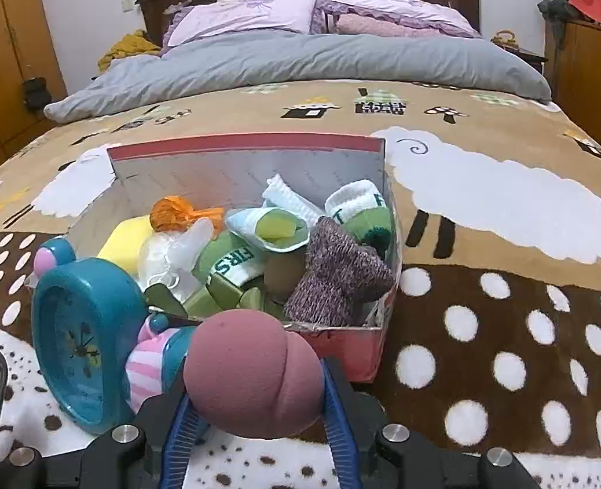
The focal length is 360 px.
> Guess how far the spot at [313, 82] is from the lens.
That's 35.0 in.
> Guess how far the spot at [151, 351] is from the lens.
That's 6.2 in.
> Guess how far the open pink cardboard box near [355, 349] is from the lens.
That's 7.2 in.
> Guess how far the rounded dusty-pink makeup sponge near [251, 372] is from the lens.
That's 3.4 in.
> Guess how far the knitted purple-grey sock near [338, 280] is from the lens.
That's 7.4 in.
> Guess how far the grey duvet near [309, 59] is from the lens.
That's 35.2 in.
